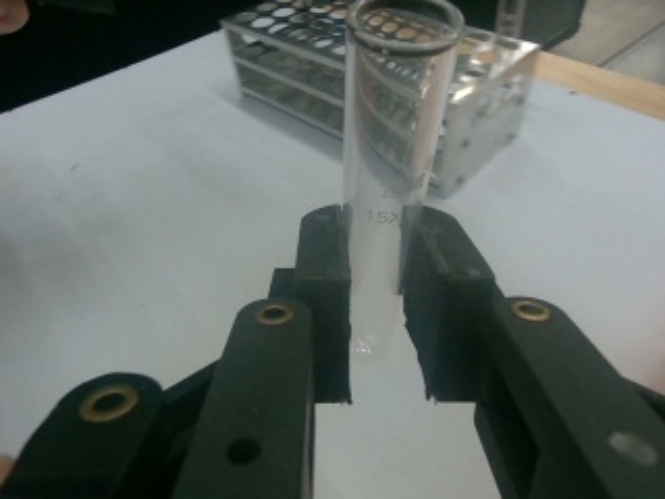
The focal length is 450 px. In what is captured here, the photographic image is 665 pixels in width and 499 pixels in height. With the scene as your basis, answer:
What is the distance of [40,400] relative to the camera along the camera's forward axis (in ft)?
0.79

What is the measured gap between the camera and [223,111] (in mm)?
426

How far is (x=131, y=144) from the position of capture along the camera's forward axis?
400 mm

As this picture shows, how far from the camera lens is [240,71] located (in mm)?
421

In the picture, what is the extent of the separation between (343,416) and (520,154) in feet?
0.80

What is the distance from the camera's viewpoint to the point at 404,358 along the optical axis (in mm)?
237

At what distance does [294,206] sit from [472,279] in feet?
0.85

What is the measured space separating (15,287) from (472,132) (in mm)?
316

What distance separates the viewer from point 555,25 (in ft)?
5.58

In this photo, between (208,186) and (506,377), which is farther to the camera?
(208,186)

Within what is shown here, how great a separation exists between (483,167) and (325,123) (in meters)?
0.13

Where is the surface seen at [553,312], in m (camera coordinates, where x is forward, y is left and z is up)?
(0.072, -0.036, -0.010)

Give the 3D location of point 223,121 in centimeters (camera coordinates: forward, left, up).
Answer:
(41.3, 9.9, 11.6)

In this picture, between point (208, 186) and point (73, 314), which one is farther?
point (208, 186)

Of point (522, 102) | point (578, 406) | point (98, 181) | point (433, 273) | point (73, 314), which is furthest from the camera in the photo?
point (98, 181)

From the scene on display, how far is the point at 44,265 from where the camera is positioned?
308 millimetres

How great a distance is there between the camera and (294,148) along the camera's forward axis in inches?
14.77
